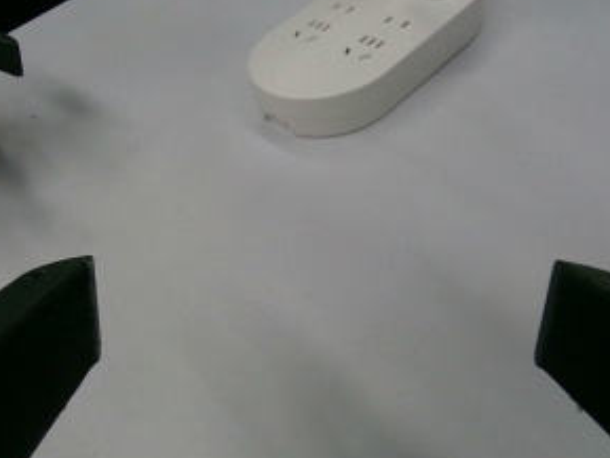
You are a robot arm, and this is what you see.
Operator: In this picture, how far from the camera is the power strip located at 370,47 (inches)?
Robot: ~10.9 inches.
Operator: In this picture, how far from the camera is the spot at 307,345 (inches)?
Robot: ~7.9 inches.
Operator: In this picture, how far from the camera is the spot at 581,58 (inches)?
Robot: ~11.1 inches.
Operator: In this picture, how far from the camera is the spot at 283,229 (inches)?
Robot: ~9.6 inches.
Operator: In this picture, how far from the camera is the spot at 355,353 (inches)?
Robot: ~7.7 inches.
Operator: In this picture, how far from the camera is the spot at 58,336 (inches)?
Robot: ~2.9 inches.
